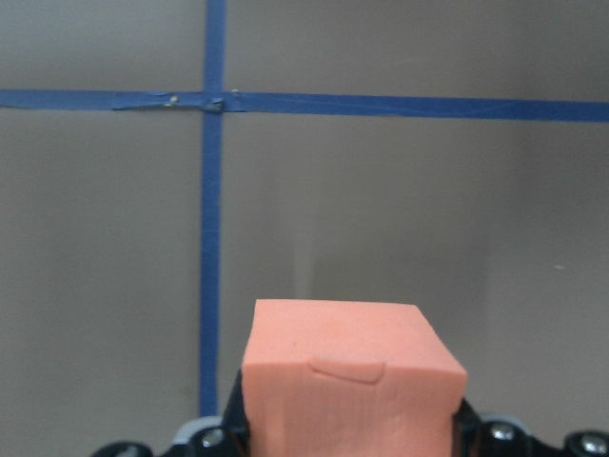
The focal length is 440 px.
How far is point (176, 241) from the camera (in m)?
0.222
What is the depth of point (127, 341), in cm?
22.4
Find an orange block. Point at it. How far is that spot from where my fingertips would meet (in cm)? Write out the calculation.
Where the fingertips would meet: pixel (339, 389), depth ≈ 16.0 cm
Orange block: pixel (347, 378), depth ≈ 11.7 cm
Forward = object depth − fingertip depth = 11.7 − 16.0 = -4.3 cm
Right of the fingertips ≈ -0.1 cm
Down from the fingertips ≈ -1.9 cm
Distance = √(forward² + right² + down²) = √((-4.3)² + (-0.1)² + (-1.9)²) = 4.7 cm
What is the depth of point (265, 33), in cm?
21.7
